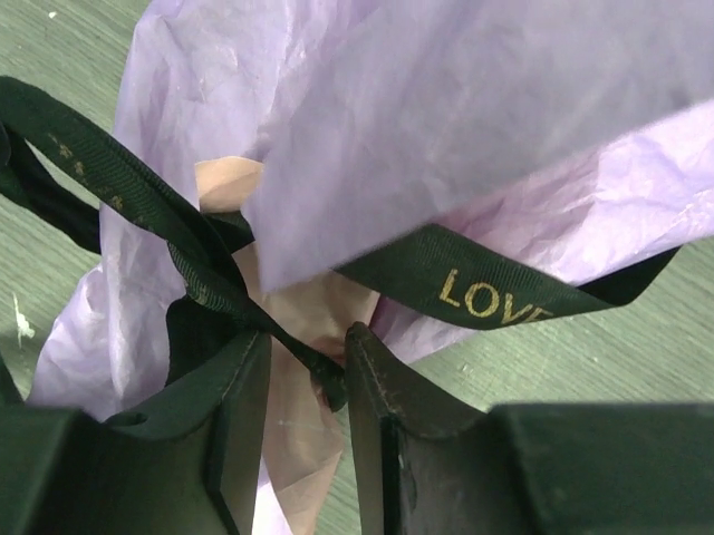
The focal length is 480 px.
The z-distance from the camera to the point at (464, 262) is 11.5 centimeters.
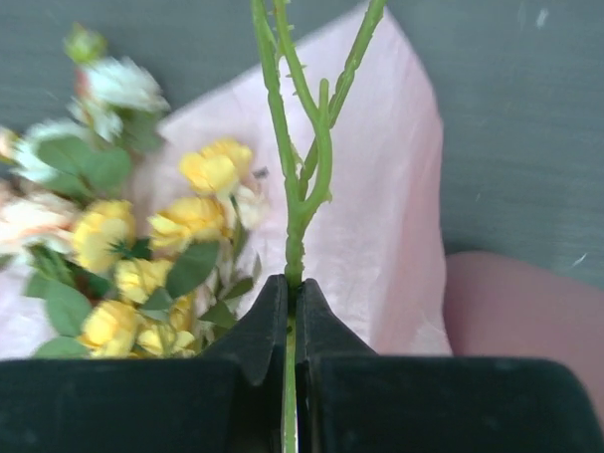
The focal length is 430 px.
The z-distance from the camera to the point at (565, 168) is 36.9 centimeters.
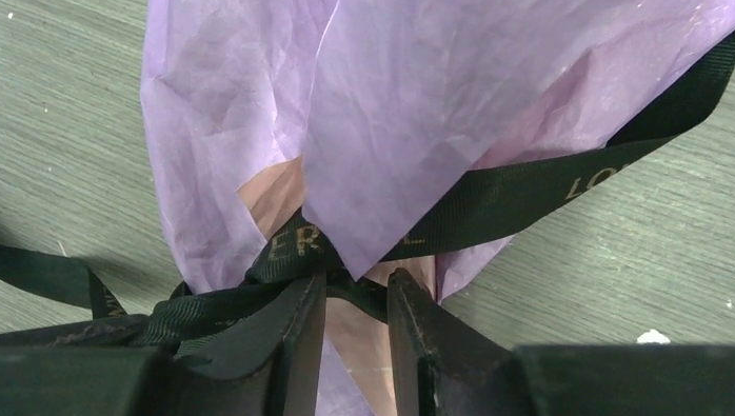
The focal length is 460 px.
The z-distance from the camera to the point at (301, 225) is 12.7 centimeters.
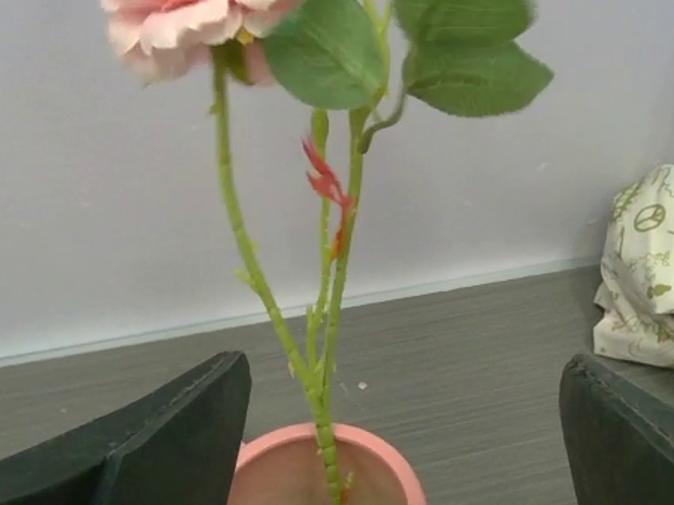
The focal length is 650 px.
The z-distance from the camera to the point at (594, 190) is 65.0 centimeters.
